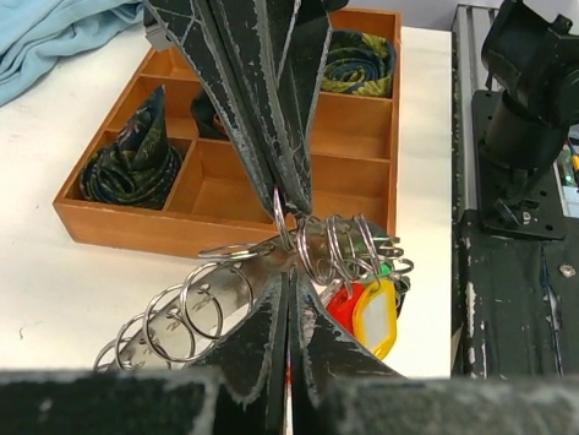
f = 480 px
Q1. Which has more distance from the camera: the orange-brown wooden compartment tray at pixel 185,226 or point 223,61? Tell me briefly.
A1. The orange-brown wooden compartment tray at pixel 185,226 is further.

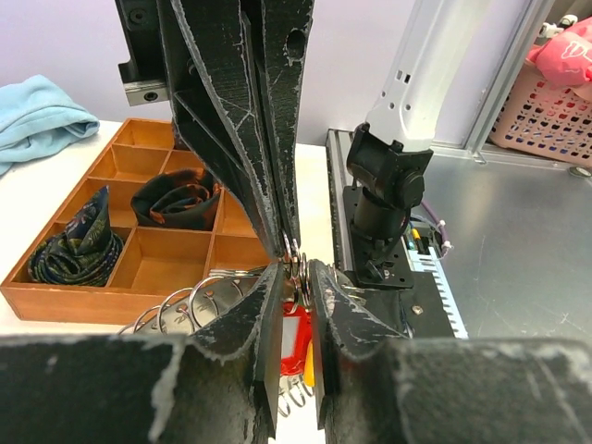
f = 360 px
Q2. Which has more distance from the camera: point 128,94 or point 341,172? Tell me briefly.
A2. Point 341,172 is further.

